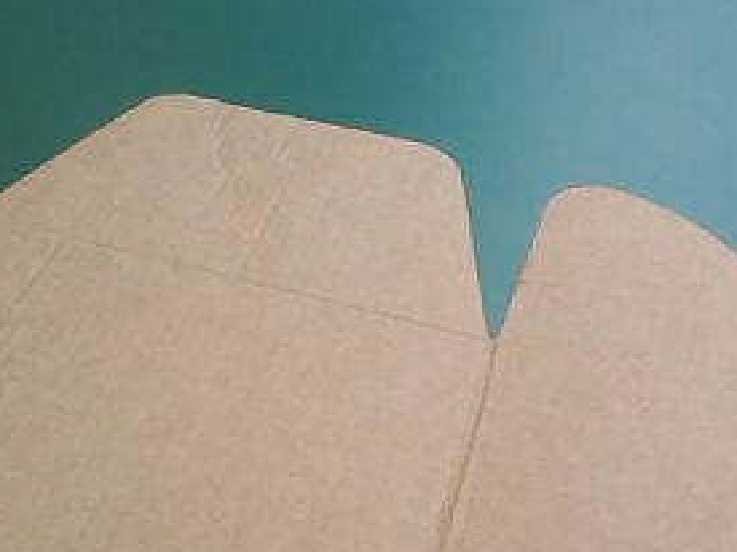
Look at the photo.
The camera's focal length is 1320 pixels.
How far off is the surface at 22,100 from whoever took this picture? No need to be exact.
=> ~21 inches
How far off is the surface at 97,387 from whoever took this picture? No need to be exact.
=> ~14 inches
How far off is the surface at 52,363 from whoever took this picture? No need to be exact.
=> ~14 inches
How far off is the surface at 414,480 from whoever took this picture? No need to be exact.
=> ~13 inches
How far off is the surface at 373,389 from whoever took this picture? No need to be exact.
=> ~14 inches
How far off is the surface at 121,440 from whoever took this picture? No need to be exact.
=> ~13 inches
